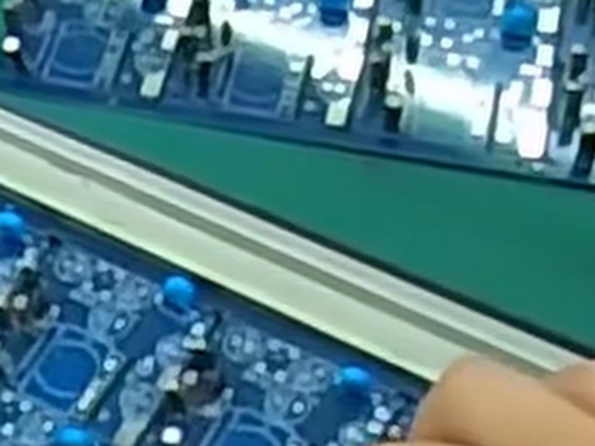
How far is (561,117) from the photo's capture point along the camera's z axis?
0.393 m

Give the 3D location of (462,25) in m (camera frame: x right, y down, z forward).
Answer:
(0.044, -0.053, 0.412)

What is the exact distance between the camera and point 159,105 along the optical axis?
1.310ft

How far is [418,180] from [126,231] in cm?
7.5

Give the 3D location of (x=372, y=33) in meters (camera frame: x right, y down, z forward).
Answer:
(0.020, -0.051, 0.409)

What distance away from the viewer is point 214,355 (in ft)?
1.213

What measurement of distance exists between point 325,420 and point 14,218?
99 millimetres

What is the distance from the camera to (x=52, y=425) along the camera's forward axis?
359 millimetres

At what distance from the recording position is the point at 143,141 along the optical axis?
39.6 cm

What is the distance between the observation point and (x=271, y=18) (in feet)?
1.350

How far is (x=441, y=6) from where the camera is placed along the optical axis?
415 millimetres

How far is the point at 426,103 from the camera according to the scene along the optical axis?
0.396 m

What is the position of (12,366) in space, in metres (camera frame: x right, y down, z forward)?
(-0.069, 0.035, 0.368)

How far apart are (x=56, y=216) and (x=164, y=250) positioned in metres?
0.031

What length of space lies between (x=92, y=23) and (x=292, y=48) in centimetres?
5.5

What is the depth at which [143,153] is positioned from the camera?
395 millimetres
